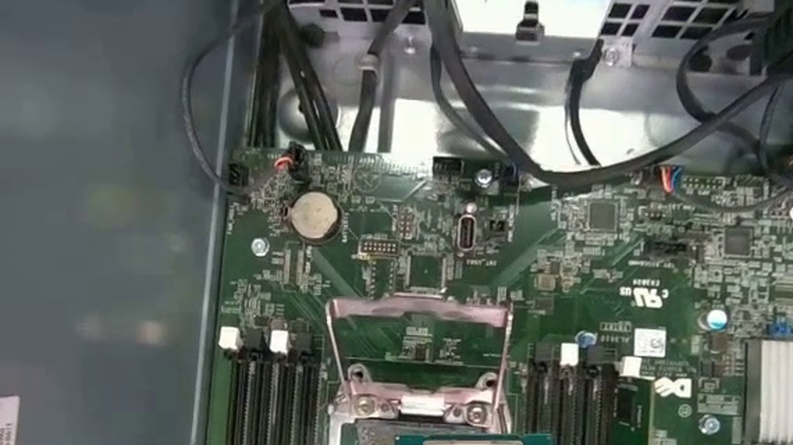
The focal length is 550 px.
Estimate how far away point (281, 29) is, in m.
0.247
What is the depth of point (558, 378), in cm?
22.7
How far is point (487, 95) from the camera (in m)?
0.255
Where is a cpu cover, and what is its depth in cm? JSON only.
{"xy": [419, 385], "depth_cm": 23.3}
